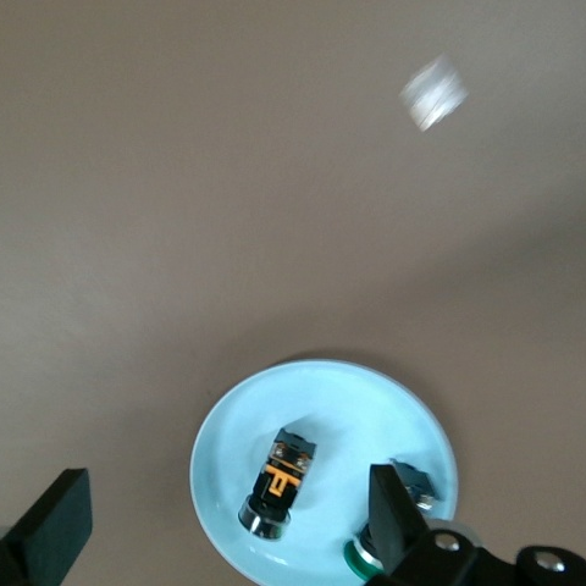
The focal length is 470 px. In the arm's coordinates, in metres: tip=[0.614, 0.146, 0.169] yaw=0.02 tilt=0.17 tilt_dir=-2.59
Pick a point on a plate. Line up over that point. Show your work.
Plate: pixel (332, 396)
Where the gripper would land: (285, 340)
Error right in the image ~ 0.035 m
Error up in the image ~ -0.041 m
Image right, in the arm's axes = (cos(yaw), sin(yaw)) = (cos(0.02), sin(0.02)) = (1.000, 0.020)
Image up, in the arm's axes = (-sin(yaw), cos(yaw)) = (-0.020, 1.000)
Move = error right * image right + error up * image up = 0.035 * (1.000, 0.020) + (-0.041) * (-0.020, 1.000) = (0.036, -0.040) m
Target = tip + move = (0.614, 0.146) + (0.036, -0.040) = (0.650, 0.106) m
Distance to move = sqrt(0.036**2 + (-0.040)**2) = 0.054 m
Lined up before the move (within 0.02 m)? 0.054 >= 0.02, so no
